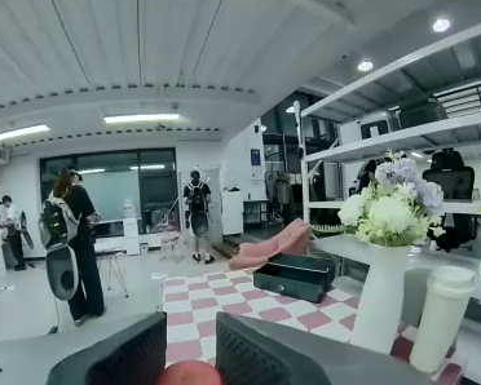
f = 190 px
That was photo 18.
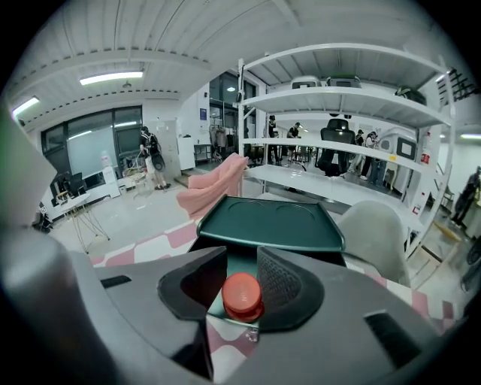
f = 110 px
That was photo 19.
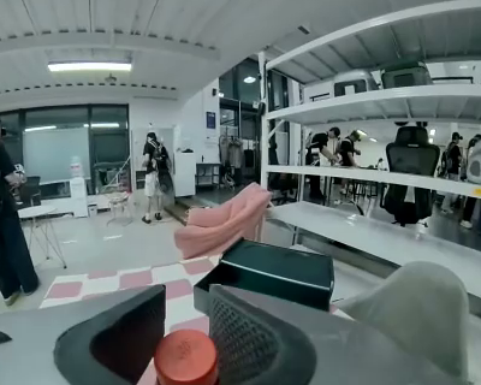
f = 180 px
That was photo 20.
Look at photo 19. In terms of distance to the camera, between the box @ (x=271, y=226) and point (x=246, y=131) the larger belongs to point (x=246, y=131).
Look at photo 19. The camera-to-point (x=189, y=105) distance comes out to 3.3 m.
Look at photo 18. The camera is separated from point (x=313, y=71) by 2.4 m.
